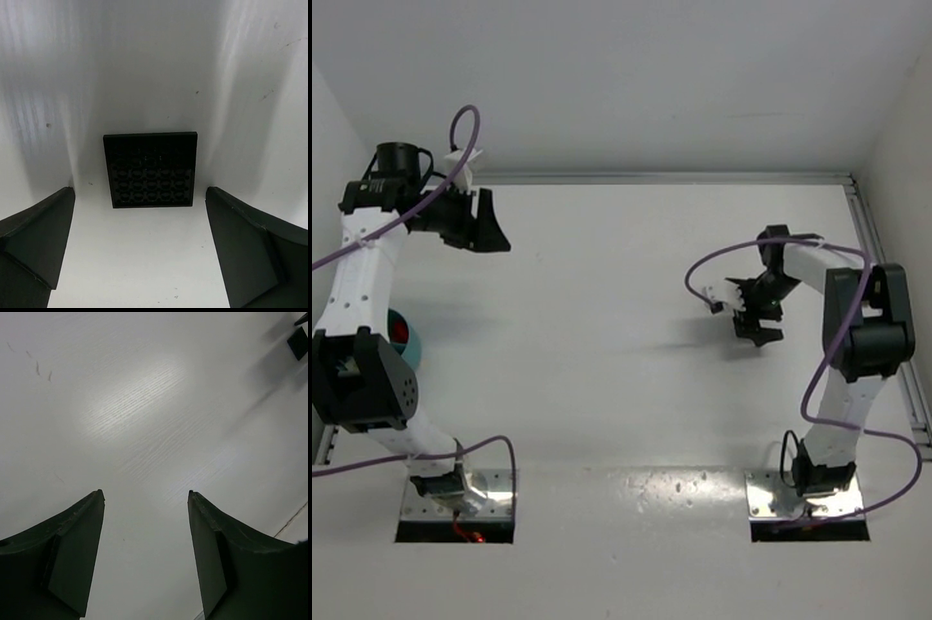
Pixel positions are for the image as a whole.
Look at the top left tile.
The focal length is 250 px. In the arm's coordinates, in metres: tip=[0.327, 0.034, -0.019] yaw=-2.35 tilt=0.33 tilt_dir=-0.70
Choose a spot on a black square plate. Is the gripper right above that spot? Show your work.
Black square plate: pixel (150, 170)
Going straight down, the gripper lands at: (139, 193)
Offset right in the picture ≈ 0.006 m
Offset up in the picture ≈ 0.018 m
Picture right, in the arm's axes = (cos(yaw), sin(yaw)) = (cos(-2.35), sin(-2.35)) = (-0.703, -0.711)
Picture up, in the arm's axes = (-sin(yaw), cos(yaw)) = (0.711, -0.703)
Move = offset right × picture right + offset up × picture up = 0.006 × (-0.703, -0.711) + 0.018 × (0.711, -0.703) = (0.009, -0.017) m
New position = tip + move = (0.327, 0.034) + (0.009, -0.017) = (0.336, 0.017) m
Distance to move = √(0.009² + (-0.017)²) = 0.019 m
Lined up (within 0.02 m)? 0.019 < 0.02, so yes
